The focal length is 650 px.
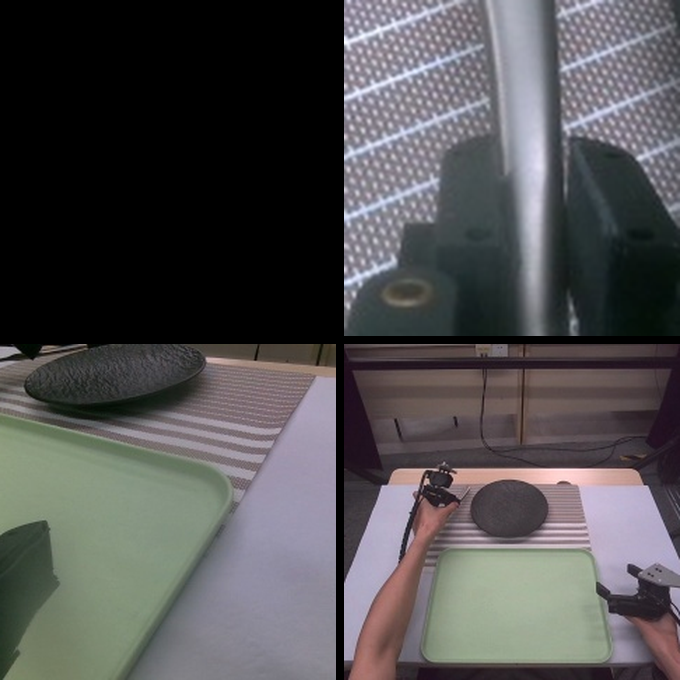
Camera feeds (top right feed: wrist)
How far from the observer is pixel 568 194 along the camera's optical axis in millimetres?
98

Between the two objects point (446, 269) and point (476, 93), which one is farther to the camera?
point (476, 93)

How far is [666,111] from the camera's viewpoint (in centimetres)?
14.5

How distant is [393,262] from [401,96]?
0.120 feet

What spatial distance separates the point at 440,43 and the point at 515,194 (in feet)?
0.20

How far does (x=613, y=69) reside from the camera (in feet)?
0.48

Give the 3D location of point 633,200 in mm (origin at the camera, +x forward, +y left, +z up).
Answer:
(85, -16, -4)

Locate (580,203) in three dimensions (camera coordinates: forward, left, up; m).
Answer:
(0.092, -0.009, -0.005)

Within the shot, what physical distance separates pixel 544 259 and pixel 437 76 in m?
0.06

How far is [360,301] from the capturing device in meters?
0.07

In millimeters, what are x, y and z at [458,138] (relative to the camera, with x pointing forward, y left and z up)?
(140, 12, 7)

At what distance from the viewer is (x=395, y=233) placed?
132 millimetres

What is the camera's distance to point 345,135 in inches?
5.41

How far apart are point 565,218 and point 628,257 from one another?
0.02 metres

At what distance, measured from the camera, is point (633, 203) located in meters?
0.08

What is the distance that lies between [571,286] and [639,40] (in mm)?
76

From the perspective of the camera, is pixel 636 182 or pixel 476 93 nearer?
pixel 636 182

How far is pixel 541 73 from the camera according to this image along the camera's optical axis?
0.315 ft

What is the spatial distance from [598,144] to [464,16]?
0.06 meters

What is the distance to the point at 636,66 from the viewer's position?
147 mm
